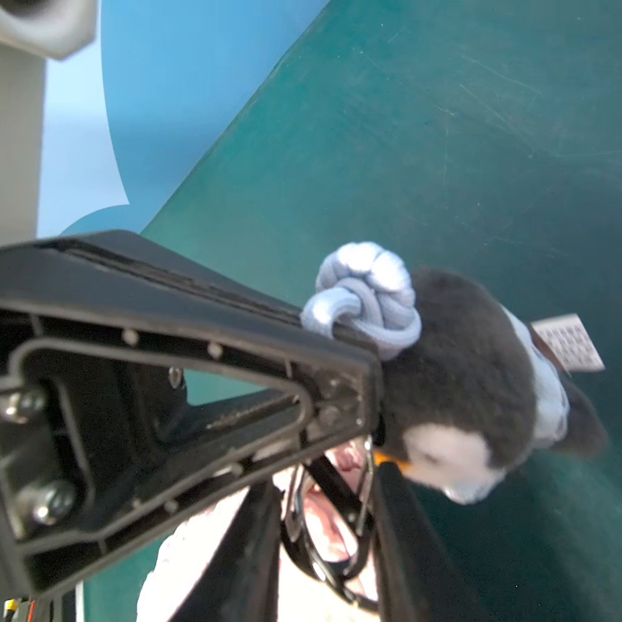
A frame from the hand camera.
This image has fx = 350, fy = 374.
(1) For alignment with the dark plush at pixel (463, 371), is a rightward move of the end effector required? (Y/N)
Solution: Y.
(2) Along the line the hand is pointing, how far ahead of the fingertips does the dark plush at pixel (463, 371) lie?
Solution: ~0.013 meters.
